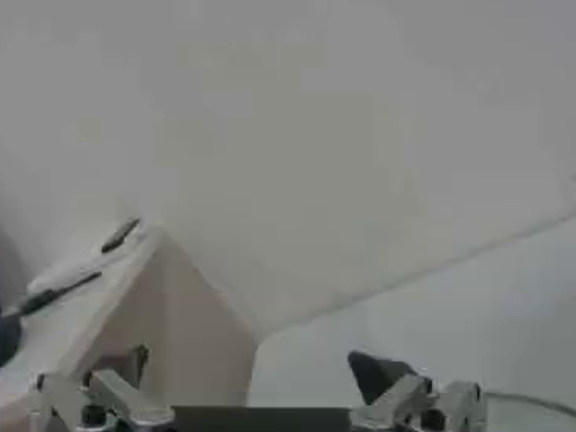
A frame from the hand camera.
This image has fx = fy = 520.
Query: How far does the camera sit from the spot at pixel (x=471, y=276)?
Result: Approx. 632 millimetres.
Query: What is the distance between the camera and the spot at pixel (x=227, y=177)?
Result: Approx. 664 millimetres.
Query: The spot at pixel (x=323, y=169) is how far from the camera?
Result: Approx. 655 millimetres.
Query: Depth estimate for the spot at pixel (x=343, y=193), please.
Result: Approx. 663 millimetres.
Query: Could you estimate how far the spot at pixel (x=293, y=235) is from the camera?
Result: Approx. 685 millimetres.
Query: Find the depth of the spot at pixel (x=207, y=13).
Result: Approx. 601 millimetres.
